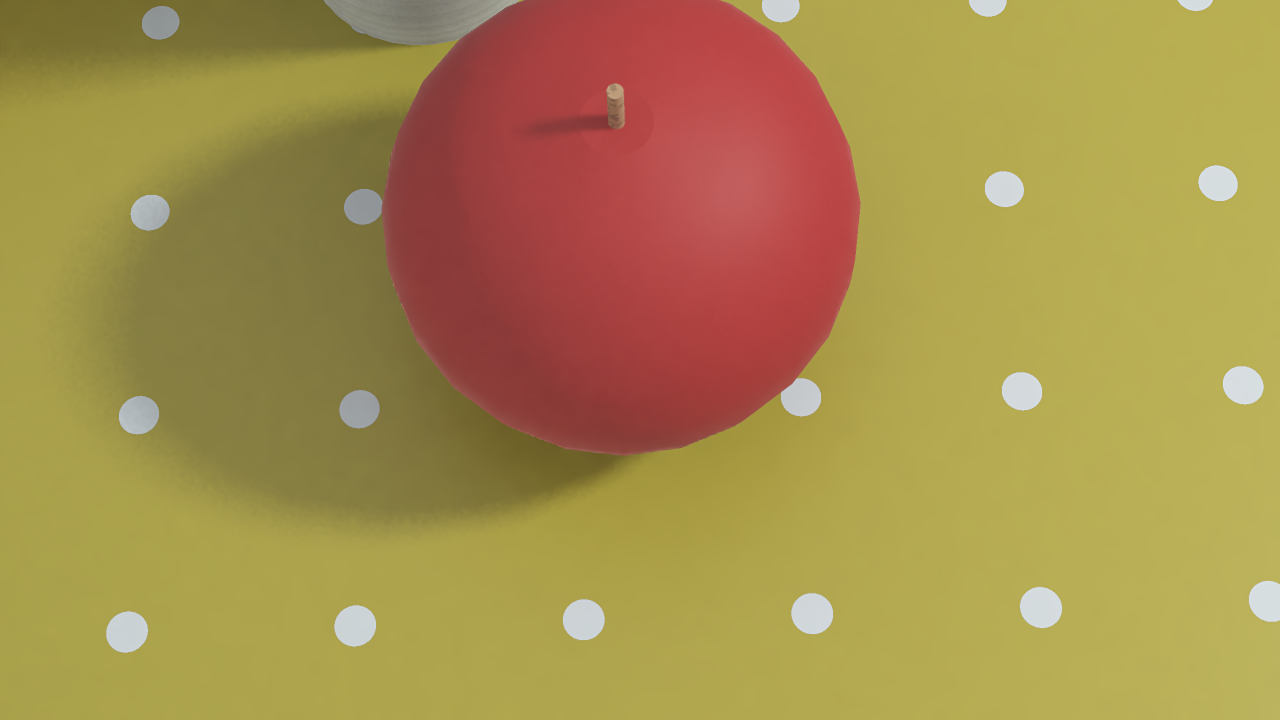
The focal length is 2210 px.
Input: Which one is more distant from the lens: the spot at (461, 62) or the spot at (743, 0)?
Output: The spot at (743, 0).
Input: The spot at (304, 139) vs the spot at (606, 192), which is nearer the lens?
Output: The spot at (606, 192).
Input: What is the depth value of the spot at (567, 193)?
Output: 33.1 centimeters.
